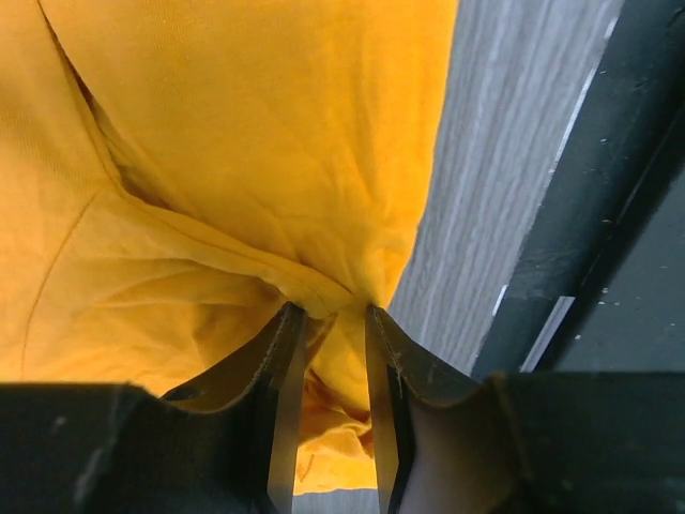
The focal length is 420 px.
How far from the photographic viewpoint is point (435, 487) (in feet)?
0.194

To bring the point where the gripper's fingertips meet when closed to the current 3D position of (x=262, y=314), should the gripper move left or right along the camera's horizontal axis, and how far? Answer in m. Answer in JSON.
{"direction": "left", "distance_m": 0.027}

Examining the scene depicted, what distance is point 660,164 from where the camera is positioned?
14.5 centimetres

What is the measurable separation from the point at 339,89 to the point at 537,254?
4.58 inches

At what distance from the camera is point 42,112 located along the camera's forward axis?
4.48 inches

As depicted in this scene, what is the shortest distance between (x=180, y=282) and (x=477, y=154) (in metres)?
0.109

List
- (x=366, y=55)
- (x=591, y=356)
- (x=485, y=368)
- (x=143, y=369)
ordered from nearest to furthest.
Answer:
1. (x=366, y=55)
2. (x=143, y=369)
3. (x=591, y=356)
4. (x=485, y=368)

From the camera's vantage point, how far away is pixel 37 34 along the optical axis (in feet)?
0.339

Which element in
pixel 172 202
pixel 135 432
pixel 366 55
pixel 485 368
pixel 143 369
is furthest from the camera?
pixel 485 368

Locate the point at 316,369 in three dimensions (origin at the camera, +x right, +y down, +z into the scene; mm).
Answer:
(-11, 43, 163)

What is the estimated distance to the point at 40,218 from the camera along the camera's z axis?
0.131 m

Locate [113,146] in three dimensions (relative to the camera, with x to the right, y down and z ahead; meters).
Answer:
(-0.068, -0.034, 0.124)

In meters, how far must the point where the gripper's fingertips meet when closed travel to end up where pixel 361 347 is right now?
0.021

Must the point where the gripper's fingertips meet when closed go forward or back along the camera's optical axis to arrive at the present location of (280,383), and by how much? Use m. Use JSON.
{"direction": "back", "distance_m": 0.058}

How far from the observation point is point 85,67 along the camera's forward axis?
0.355 ft

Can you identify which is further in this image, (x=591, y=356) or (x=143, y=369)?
(x=591, y=356)

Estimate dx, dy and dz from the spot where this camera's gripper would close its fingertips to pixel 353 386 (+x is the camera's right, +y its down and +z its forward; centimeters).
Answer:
(0.7, 3.1, 1.5)

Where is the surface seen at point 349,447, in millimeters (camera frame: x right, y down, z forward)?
(3, 79, 176)

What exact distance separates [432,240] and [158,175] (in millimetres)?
94

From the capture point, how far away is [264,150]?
122mm

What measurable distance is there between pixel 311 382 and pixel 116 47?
130 mm

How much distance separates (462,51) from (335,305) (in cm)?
8.8

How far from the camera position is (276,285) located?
0.469 ft

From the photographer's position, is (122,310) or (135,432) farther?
(122,310)

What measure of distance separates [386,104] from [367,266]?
52 millimetres

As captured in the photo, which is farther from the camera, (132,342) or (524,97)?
(132,342)

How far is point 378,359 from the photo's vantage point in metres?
0.104
